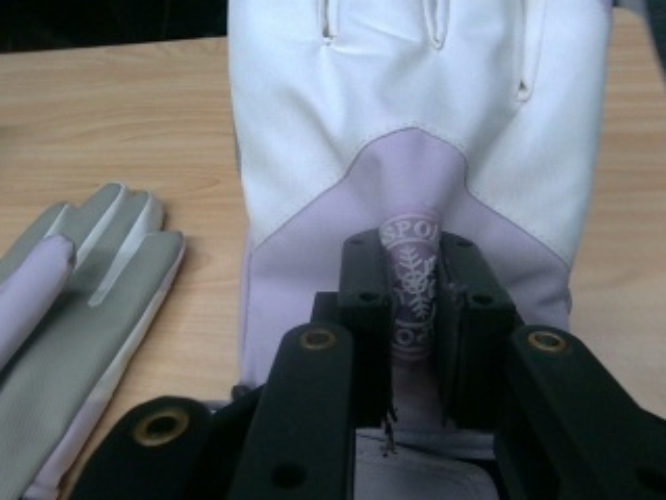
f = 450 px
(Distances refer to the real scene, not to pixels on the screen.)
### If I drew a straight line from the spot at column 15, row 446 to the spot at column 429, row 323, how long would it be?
about 20 cm

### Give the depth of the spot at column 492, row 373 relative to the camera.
about 8 cm

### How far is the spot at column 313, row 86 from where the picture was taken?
about 12 cm

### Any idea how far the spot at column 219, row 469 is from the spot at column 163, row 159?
about 32 cm

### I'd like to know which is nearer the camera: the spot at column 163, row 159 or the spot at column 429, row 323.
the spot at column 429, row 323

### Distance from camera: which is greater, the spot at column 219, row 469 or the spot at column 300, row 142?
the spot at column 300, row 142

